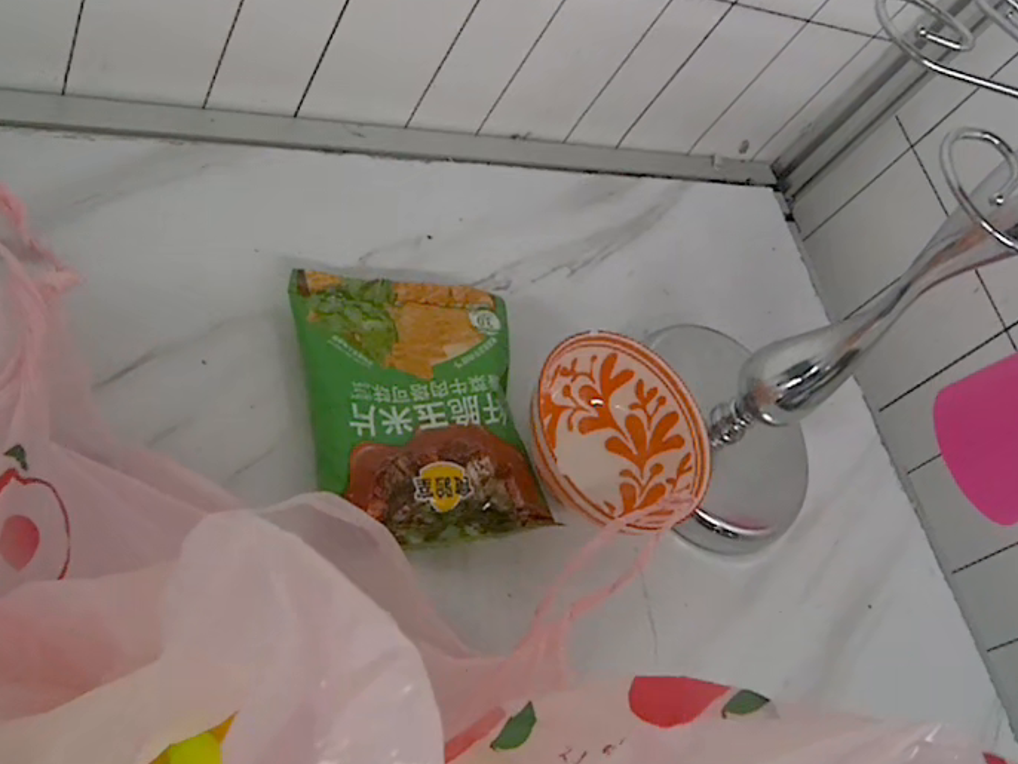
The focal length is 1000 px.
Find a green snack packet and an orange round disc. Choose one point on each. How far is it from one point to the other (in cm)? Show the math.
Green snack packet: pixel (408, 405), depth: about 52.0 cm
Orange round disc: pixel (621, 430), depth: about 59.6 cm
Offset in the image plane: about 11.8 cm
Depth offset = 59.6 - 52.0 = 7.6 cm
Total distance = sqrt(offset in the image plane^2 + depth offset^2) = sqrt(11.8^2 + 7.6^2) = 14.0 cm
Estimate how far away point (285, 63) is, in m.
0.603
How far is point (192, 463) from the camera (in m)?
0.471
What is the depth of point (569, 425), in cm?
58.4
